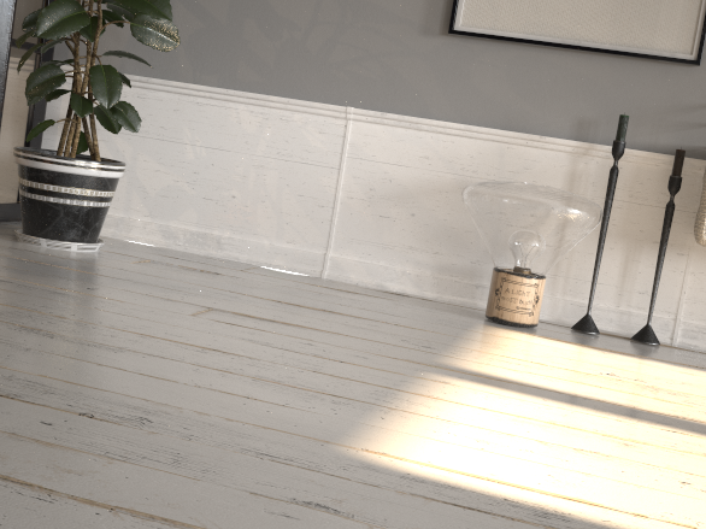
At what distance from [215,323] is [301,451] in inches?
37.9

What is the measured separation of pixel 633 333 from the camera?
11.4ft

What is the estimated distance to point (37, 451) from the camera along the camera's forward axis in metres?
1.41

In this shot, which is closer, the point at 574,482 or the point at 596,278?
the point at 574,482

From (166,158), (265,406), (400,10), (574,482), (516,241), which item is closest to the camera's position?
(574,482)

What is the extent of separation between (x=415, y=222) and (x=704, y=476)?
190 cm

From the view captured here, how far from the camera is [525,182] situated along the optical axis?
333 cm

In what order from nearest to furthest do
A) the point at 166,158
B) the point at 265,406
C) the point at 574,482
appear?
the point at 574,482, the point at 265,406, the point at 166,158

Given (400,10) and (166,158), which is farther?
(166,158)

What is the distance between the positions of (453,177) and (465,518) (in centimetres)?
226

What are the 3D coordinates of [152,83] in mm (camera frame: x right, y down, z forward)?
(-725, -653, 3829)

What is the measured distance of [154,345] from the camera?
219 cm

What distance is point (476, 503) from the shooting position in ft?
4.95

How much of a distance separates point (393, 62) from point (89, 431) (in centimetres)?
234

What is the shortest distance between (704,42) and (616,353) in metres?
1.04

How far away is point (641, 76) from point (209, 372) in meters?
2.01

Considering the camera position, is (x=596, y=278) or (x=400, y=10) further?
(x=400, y=10)

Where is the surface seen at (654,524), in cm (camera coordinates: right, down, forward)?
(43, 37, 154)

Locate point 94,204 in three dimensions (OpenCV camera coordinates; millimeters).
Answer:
(-823, -192, 3380)

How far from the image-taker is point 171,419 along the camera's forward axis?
167 centimetres

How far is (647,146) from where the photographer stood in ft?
11.3

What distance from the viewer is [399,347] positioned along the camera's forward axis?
2.60 metres

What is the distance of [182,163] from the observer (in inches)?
151
